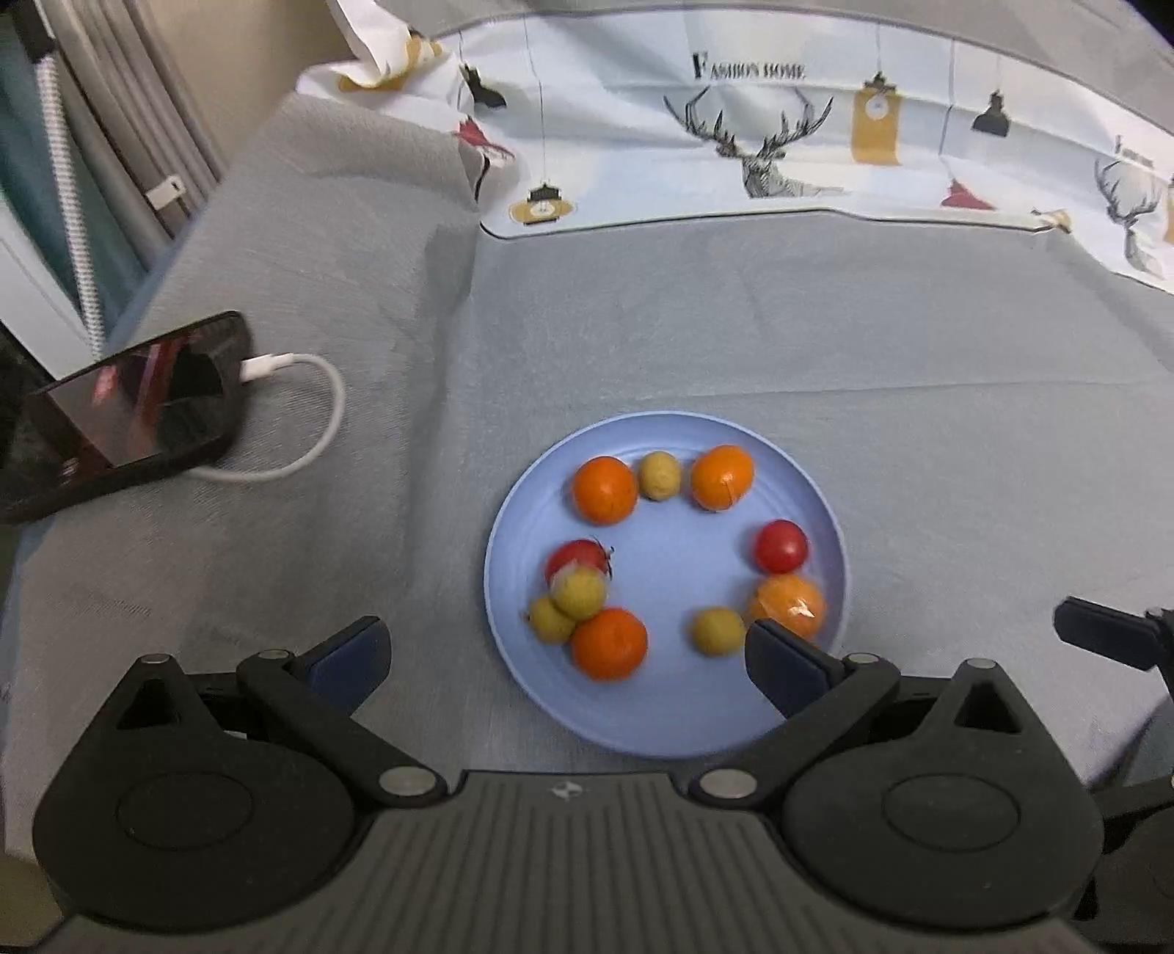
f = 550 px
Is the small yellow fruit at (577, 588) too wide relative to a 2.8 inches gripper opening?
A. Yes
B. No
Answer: B
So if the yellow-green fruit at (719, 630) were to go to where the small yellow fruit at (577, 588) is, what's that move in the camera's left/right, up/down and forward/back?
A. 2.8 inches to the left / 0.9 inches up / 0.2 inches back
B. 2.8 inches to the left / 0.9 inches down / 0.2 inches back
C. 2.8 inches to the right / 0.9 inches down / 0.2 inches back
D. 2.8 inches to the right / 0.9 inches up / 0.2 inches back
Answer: A
